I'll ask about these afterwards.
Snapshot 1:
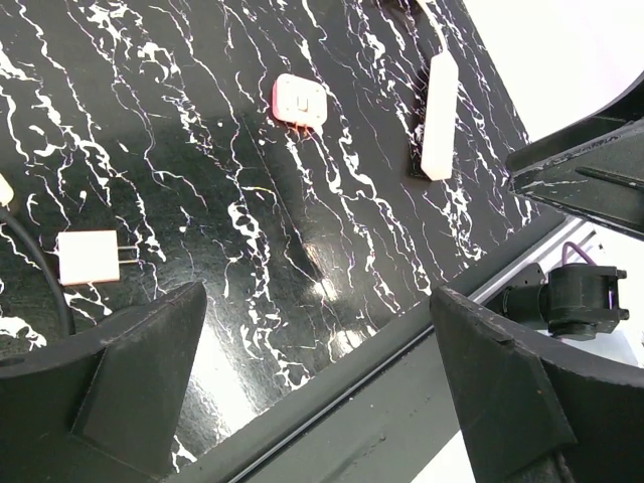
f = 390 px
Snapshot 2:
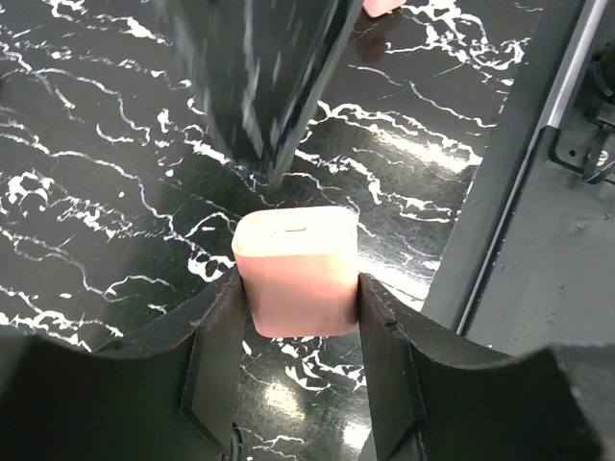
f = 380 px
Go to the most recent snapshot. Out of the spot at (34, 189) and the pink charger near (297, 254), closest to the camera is the pink charger near (297, 254).
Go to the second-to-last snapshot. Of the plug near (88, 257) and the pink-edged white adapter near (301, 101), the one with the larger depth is the pink-edged white adapter.
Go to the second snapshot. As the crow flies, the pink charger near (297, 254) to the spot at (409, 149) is 10 in.
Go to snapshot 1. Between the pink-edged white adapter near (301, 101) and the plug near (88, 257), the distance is 11 in.
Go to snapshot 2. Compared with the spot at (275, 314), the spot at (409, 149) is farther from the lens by 8 in.
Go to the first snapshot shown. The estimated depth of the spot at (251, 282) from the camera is 16 in.
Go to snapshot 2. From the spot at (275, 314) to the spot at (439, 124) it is 11 in.
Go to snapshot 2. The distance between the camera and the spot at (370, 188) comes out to 13 in.
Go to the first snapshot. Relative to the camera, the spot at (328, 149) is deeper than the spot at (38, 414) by 17 in.
